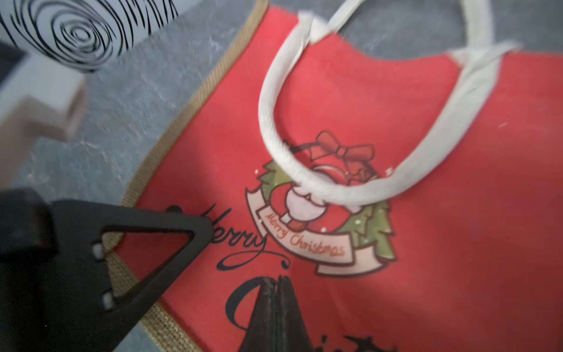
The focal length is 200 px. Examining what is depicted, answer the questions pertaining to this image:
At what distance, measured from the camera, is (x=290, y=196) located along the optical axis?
14.1 cm

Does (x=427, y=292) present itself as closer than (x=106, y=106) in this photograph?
Yes

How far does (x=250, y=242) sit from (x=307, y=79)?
0.134 m

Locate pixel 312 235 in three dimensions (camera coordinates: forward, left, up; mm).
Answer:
(128, -24, -37)

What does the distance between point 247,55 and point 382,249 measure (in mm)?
205

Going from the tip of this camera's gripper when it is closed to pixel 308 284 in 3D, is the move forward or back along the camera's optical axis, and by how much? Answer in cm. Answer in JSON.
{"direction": "forward", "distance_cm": 2.5}

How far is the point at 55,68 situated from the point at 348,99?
17.8 cm

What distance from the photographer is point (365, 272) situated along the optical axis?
114 mm

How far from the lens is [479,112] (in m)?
0.125

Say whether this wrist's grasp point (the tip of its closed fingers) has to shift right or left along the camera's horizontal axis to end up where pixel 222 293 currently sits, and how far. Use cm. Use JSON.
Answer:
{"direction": "left", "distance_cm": 3.6}

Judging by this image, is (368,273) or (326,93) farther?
(326,93)

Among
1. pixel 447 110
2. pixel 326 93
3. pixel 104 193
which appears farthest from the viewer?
pixel 104 193

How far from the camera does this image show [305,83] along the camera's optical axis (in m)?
0.172

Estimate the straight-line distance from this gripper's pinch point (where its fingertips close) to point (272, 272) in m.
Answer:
0.033

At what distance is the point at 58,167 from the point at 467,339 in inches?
14.76

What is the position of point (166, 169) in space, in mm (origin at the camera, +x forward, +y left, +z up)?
(183, 102, 5)

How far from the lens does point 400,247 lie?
11.4 cm

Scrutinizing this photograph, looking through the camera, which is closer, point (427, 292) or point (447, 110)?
point (427, 292)

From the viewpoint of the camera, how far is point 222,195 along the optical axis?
0.158 meters

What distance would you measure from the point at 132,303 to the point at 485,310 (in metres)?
0.176

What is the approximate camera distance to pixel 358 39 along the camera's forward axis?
0.683 ft

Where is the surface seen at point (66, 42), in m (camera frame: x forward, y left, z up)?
(0.301, 0.321, 0.189)

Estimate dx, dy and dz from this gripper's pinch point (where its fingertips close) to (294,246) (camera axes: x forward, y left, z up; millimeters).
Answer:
(33, -12, 7)

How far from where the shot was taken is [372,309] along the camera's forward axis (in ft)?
0.354

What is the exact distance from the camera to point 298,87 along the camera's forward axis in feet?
0.566

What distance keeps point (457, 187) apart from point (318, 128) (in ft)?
0.308

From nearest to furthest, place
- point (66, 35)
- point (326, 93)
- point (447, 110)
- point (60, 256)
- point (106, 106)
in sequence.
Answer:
point (60, 256)
point (447, 110)
point (326, 93)
point (106, 106)
point (66, 35)
